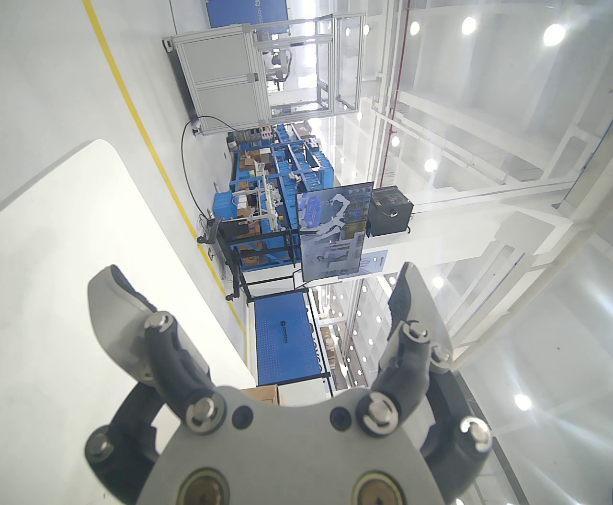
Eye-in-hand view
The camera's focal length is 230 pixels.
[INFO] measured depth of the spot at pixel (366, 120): 525.2 centimetres.
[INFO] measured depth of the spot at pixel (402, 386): 6.4 centimetres.
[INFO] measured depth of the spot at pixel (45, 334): 16.7 centimetres.
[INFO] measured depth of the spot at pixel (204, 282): 229.4 centimetres.
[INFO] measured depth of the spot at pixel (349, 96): 326.2 centimetres.
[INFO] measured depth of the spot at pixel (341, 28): 257.7 centimetres.
